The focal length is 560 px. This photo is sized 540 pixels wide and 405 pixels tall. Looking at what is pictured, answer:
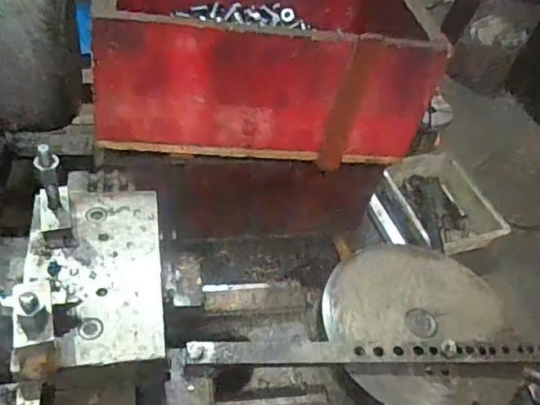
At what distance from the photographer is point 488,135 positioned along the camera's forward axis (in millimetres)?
2404

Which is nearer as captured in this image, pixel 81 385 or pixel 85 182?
pixel 81 385

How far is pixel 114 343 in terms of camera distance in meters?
0.424

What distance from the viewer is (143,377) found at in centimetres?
45.5

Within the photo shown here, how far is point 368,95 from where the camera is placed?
60.8 centimetres

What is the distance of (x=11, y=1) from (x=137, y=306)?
383mm

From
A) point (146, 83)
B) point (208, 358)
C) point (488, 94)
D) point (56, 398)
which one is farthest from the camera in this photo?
point (488, 94)

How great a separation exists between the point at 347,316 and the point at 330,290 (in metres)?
0.033

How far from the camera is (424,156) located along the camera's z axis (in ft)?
3.023

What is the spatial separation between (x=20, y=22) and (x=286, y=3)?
34.6 cm

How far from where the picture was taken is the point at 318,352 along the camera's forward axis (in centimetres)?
49.5

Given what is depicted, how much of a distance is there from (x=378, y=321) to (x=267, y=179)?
276 millimetres

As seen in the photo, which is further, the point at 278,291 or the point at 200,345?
the point at 278,291

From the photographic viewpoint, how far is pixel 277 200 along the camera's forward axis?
2.476ft

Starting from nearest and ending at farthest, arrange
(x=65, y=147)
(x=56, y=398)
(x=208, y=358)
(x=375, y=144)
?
(x=56, y=398), (x=208, y=358), (x=375, y=144), (x=65, y=147)

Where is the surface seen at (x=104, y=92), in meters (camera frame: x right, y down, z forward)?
(-0.166, -0.111, 0.548)

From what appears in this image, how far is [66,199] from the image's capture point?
501 mm

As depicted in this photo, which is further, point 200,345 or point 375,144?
point 375,144

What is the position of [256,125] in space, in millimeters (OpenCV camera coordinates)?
(-15, -84, 604)

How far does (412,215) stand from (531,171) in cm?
156.8

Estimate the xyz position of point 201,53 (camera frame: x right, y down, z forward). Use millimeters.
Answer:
(-67, -147, 544)

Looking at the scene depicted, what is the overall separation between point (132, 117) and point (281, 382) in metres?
0.305

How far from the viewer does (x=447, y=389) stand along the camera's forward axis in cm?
50.0
